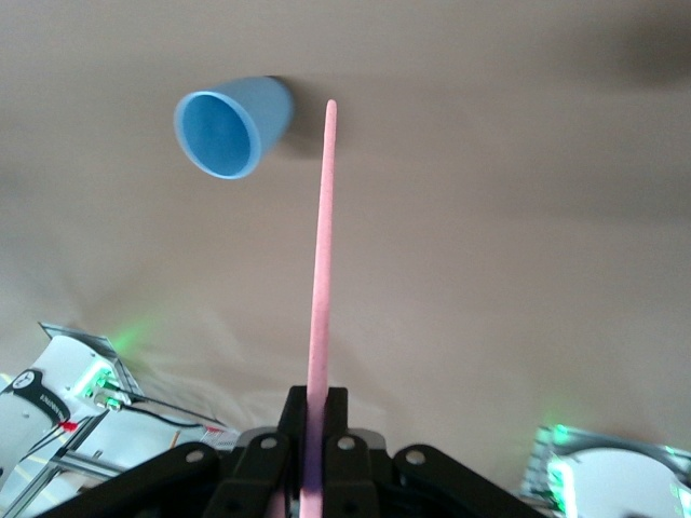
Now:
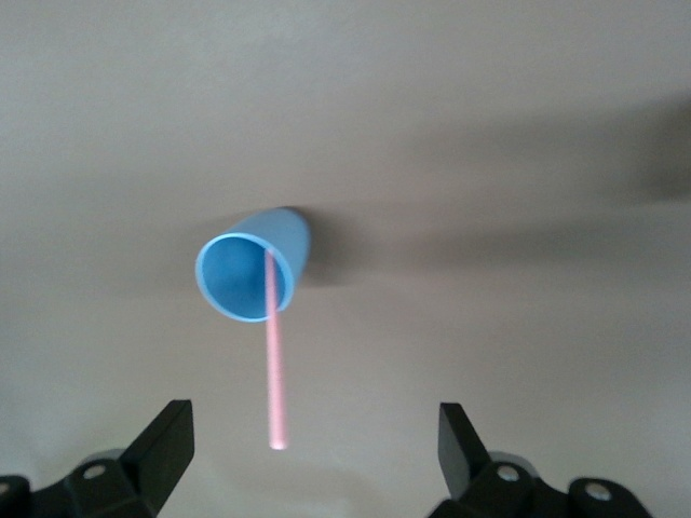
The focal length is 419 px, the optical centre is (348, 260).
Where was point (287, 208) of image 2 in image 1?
[270, 77]
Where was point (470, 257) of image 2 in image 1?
[444, 138]
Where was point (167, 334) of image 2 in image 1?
[174, 196]
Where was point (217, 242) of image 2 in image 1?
[192, 100]
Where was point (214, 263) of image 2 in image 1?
[193, 122]
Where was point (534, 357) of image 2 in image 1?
[501, 246]
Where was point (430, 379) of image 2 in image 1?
[402, 258]
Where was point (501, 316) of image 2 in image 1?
[471, 202]
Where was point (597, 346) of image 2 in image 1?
[562, 240]
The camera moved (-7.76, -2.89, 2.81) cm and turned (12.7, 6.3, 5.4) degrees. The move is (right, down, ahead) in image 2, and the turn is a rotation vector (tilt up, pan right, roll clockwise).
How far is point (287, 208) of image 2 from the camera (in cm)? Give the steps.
Same point in image 1: (270, 77)
Lens distortion: small
With the camera's turn undone = (270, 77) rotated by (-12.7, -6.3, -5.4) degrees = (216, 186)
Shift in x = 216 − 287 = -71 px
Pixels from centre = 216 − 348 = -132 px
Depth = (focal length × move right − pixels from centre × move ahead) / shift = (419 × (-7.76) − (-132) × 2.81) / (-71) = (-3251.44 − (-370.92)) / (-71) = -2880.52 / (-71) = 40.6 cm
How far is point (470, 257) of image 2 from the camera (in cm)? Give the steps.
Same point in image 1: (444, 138)
Lens distortion: small
With the camera's turn undone = (444, 138) rotated by (-12.7, -6.3, -5.4) degrees = (387, 229)
Shift in x = 387 − 470 = -83 px
Pixels from centre = 387 − 348 = 39 px
Depth = (focal length × move right − pixels from centre × move ahead) / shift = (419 × (-7.76) − 39 × 2.81) / (-83) = (-3251.44 − 109.59) / (-83) = -3361.03 / (-83) = 40.5 cm
